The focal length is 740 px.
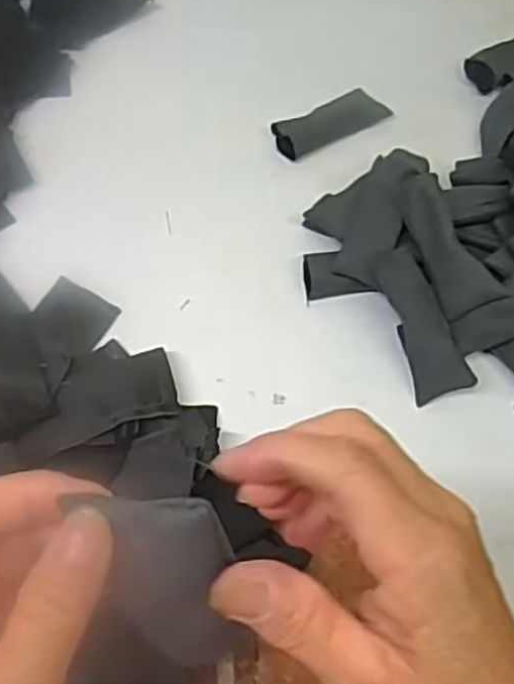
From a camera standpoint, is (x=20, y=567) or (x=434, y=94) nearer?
(x=20, y=567)

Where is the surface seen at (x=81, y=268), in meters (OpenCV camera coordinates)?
(-0.135, -0.056, 0.559)

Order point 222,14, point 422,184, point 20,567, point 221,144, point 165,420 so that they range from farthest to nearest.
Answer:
point 222,14 → point 221,144 → point 422,184 → point 165,420 → point 20,567

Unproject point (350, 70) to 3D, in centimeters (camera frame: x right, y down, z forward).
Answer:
(8.8, -25.6, 68.8)

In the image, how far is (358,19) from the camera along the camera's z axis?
72.5cm

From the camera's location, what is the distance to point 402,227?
21.59 inches

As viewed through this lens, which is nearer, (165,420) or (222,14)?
(165,420)

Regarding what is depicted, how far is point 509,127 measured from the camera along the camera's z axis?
0.64 meters

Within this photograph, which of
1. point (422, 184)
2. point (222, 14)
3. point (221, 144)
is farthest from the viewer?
point (222, 14)

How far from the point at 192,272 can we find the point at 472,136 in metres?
0.28

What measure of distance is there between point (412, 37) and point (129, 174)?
315mm

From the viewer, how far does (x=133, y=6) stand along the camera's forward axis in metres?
0.70

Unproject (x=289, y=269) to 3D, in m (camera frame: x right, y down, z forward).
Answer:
(0.025, -0.057, 0.573)

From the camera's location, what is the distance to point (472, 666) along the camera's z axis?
0.666 ft

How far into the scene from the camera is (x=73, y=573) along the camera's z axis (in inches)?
7.77

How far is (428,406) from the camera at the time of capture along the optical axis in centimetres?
53.0

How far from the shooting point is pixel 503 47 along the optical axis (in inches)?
27.39

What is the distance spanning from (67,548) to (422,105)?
57.1 centimetres

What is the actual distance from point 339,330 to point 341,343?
1.2 centimetres

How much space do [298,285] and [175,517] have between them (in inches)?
15.14

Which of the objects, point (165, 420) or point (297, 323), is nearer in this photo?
point (165, 420)

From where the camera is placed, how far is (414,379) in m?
0.53

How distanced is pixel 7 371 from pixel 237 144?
0.28 m
